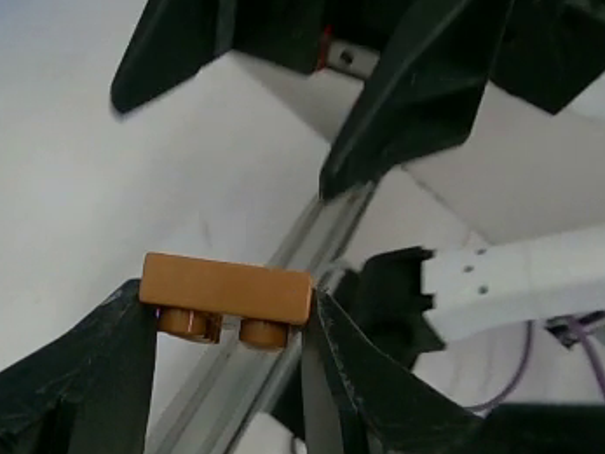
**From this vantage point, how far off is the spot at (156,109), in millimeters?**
708 mm.

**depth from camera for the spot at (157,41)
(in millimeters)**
246 mm.

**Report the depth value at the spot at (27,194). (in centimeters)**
57.5 cm.

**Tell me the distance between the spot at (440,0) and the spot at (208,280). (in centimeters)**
13.2 cm.

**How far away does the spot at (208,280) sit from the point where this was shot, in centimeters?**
12.8 cm.

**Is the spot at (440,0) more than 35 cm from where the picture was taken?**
No.

